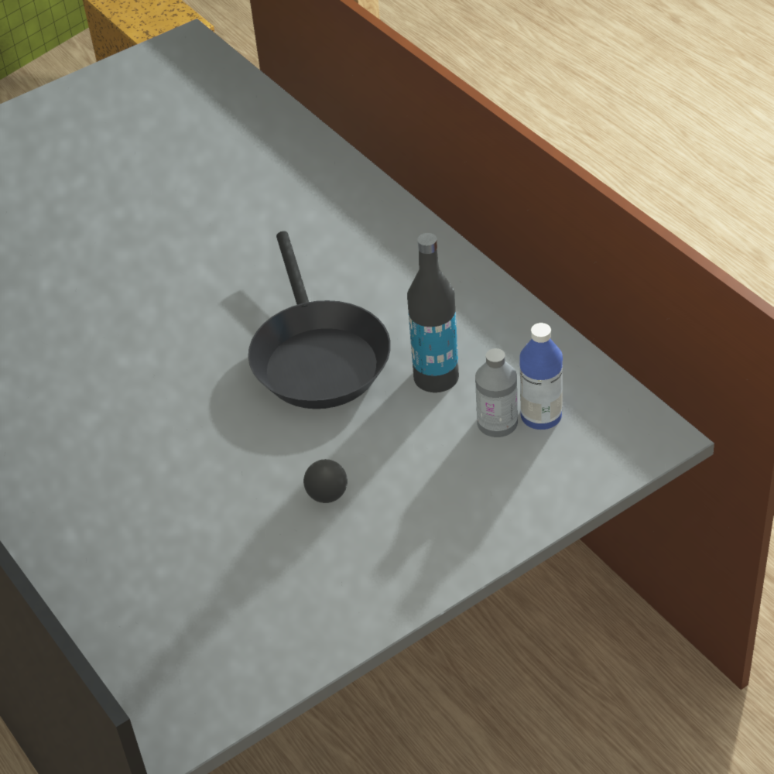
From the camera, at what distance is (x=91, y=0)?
4.39 m

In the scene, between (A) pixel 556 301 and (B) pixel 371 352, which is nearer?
(B) pixel 371 352

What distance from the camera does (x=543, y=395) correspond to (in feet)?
8.68

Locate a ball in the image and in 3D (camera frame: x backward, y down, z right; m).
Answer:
(325, 481), at (-2.576, 0.145, -0.095)

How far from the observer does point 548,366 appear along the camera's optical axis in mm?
2606

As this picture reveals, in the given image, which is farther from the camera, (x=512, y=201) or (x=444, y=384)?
(x=512, y=201)

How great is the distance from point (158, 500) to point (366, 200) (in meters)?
0.79

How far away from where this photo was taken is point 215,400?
279.8 cm

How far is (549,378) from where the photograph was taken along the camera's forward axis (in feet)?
8.60

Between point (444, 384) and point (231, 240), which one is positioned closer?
point (444, 384)

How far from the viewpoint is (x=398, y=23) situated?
4980 millimetres

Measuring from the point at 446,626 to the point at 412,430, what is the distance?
2.711ft

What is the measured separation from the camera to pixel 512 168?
306.9 cm

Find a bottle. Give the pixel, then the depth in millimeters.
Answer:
[496,395], 2629 millimeters

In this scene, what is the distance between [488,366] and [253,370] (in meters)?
0.41

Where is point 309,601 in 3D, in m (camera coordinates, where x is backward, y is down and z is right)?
(-2.490, 0.319, -0.116)

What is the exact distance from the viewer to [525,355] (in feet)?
8.58

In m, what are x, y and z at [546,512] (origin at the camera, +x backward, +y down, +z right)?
(-2.580, 0.194, 0.246)

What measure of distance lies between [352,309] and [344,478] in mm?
392
